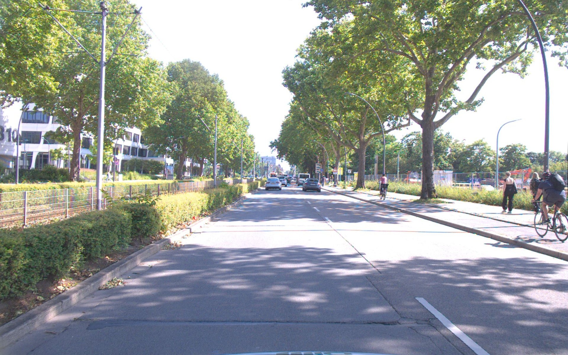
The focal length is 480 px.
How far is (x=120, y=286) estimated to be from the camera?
22.2 feet

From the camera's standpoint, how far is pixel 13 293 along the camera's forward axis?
487 cm

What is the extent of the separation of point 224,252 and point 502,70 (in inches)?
1059

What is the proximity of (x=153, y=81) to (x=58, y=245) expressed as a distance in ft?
152

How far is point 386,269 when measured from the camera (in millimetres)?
8102

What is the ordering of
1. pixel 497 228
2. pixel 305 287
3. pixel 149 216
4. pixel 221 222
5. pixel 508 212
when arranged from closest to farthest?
pixel 305 287
pixel 149 216
pixel 497 228
pixel 221 222
pixel 508 212

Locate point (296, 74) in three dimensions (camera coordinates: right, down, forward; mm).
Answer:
(874, -10531, 52830)

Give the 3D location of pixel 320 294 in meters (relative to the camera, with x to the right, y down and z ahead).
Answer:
(0.43, 1.52, 6.36)

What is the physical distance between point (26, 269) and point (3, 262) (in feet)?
0.96

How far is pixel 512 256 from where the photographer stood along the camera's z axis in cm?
1018

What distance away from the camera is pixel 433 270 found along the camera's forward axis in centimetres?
821

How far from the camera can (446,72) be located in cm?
2635

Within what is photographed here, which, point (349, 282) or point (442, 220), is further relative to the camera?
point (442, 220)

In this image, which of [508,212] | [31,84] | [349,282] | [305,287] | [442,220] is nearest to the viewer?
[305,287]

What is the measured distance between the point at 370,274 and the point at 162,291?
3282mm

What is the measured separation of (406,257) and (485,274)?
69.7 inches

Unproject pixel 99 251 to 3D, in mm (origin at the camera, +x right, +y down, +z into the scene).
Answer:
(-2853, 1098, 7195)

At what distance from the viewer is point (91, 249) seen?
7.07 meters

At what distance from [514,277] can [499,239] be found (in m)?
5.91

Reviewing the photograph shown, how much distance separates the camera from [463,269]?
8.43 metres

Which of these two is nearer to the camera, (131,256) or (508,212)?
(131,256)

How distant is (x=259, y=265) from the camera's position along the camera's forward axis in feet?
27.6

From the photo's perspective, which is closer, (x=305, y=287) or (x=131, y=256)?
(x=305, y=287)
